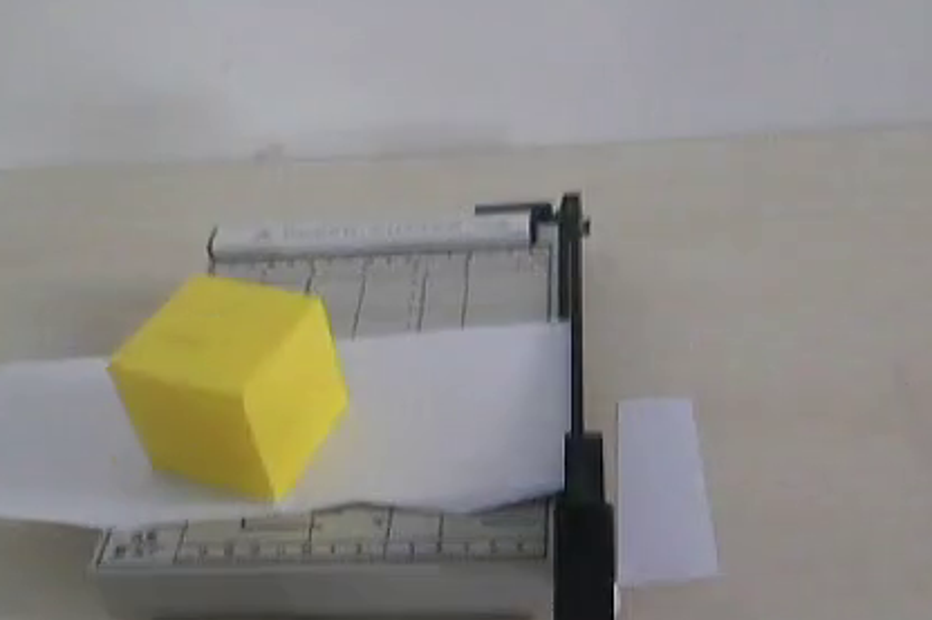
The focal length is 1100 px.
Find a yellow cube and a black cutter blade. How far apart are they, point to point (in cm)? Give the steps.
Yellow cube: at (229, 381), depth ≈ 40.0 cm
Black cutter blade: at (583, 562), depth ≈ 35.7 cm
Offset in the image plane ≈ 13.7 cm
Depth offset = 40.0 - 35.7 = 4.3 cm
Straight-line distance = sqrt(offset in the image plane^2 + depth offset^2) = sqrt(13.7^2 + 4.3^2) = 14.4 cm
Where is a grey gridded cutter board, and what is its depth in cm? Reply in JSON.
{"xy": [321, 562], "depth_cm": 41.1}
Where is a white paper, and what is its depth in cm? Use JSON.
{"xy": [442, 412], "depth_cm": 46.1}
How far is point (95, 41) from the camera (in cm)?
66.0
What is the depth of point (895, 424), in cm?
48.0
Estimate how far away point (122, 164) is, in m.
0.72
